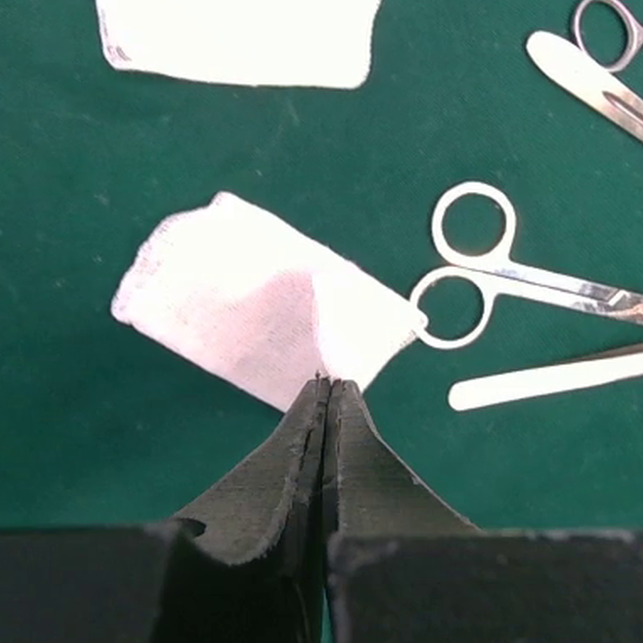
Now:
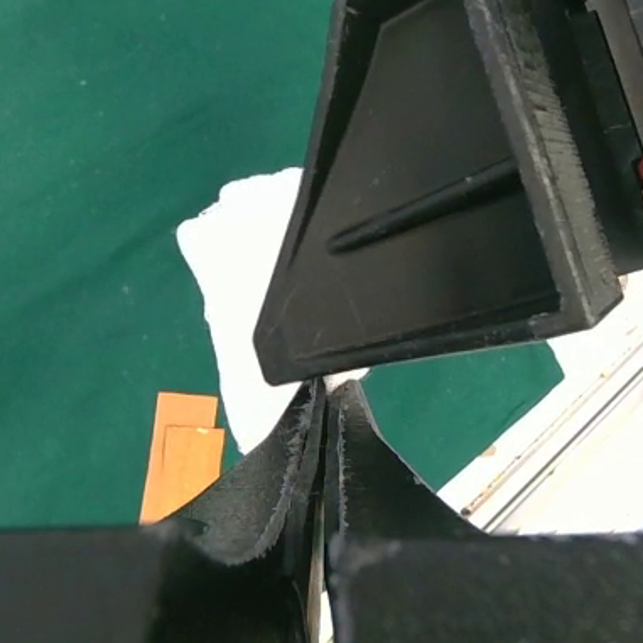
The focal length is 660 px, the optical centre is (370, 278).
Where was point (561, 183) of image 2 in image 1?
out of view
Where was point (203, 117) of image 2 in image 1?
out of view
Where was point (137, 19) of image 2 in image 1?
out of view
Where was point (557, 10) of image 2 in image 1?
out of view
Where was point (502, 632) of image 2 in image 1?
on the gripper
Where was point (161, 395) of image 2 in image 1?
out of view
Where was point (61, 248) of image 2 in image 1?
out of view
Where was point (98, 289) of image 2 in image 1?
out of view
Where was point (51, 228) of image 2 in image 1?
out of view
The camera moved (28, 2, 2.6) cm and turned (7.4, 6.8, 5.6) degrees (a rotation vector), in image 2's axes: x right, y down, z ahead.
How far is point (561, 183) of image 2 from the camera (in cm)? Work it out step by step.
In image 1: out of view, so can't triangulate
Depth ≈ 8.7 cm
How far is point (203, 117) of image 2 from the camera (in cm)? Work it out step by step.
In image 1: out of view, so can't triangulate
Depth ≈ 27.7 cm
